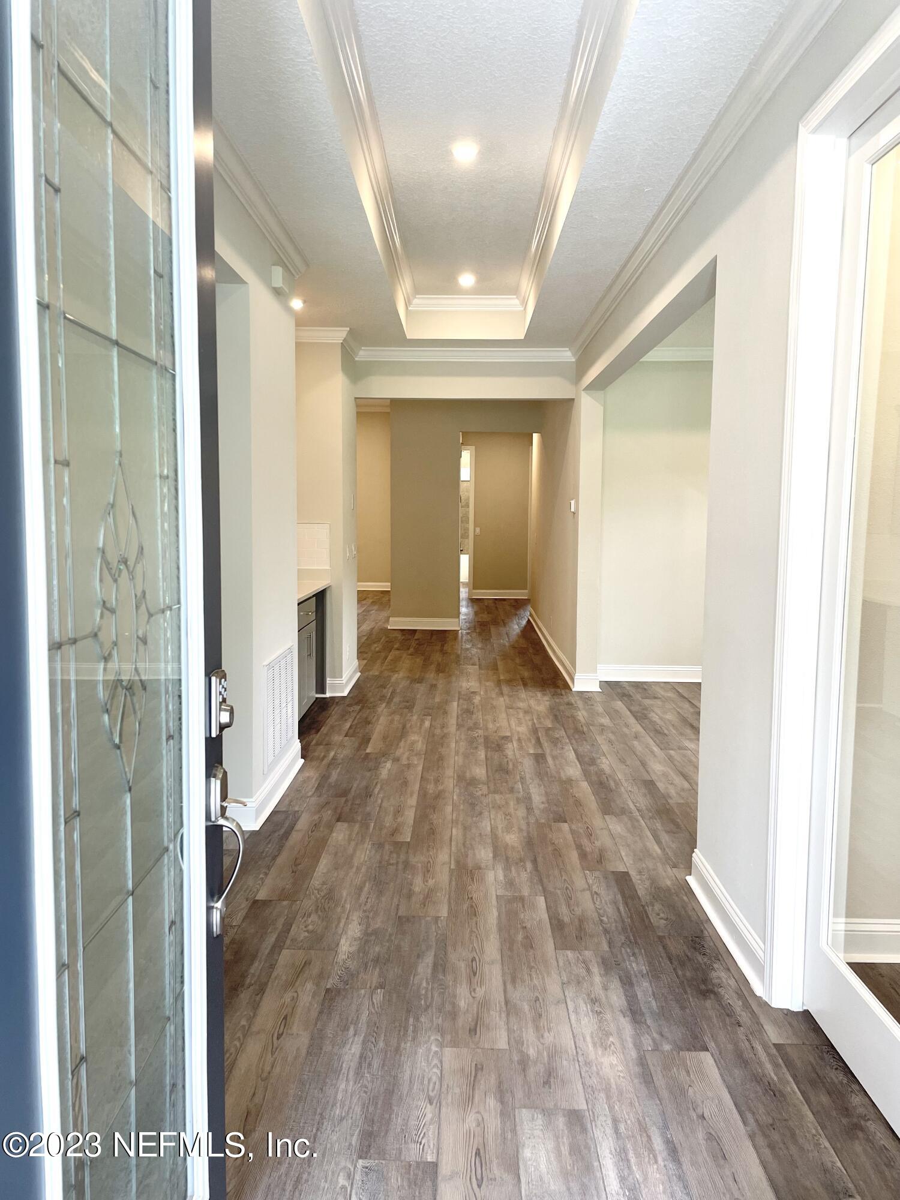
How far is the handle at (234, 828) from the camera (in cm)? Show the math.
Edge pixels: (215, 764), (220, 935)
Physical size ≈ 31.1 cm
Size in the image = sqrt((220 - 215)^2 + (935 - 764)^2) = 171 px
Focal length ≈ 900 px
Distance = focal length * physical size / size in the image = 900 * 31.1 / 171 = 163.7 cm
